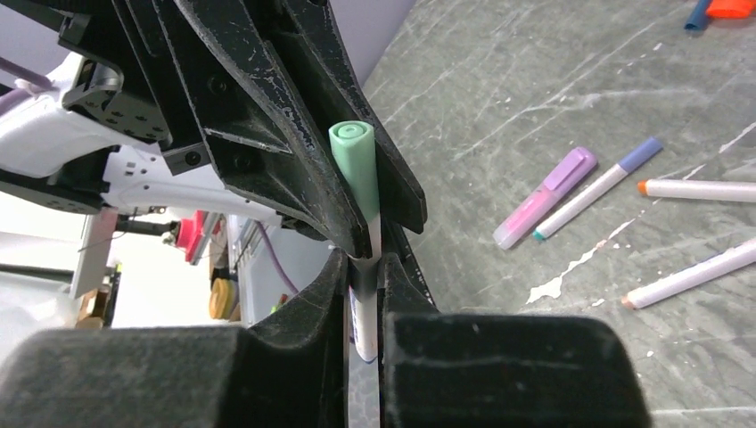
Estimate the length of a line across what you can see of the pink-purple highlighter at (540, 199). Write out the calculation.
True size: about 11.7 cm
Edges: (497, 242), (590, 151)
Size in the image = sqrt((590 - 497)^2 + (242 - 151)^2) = 130 px
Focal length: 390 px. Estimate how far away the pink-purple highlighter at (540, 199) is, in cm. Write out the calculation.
Distance from the camera = focal length * true size / size in the image = 390 * 11.7 / 130 = 35.1 cm
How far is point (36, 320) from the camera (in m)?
2.631
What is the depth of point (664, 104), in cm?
30.2
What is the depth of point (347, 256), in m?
0.135
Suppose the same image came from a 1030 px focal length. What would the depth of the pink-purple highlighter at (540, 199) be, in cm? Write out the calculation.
Distance from the camera = focal length * true size / size in the image = 1030 * 11.7 / 130 = 92.7 cm
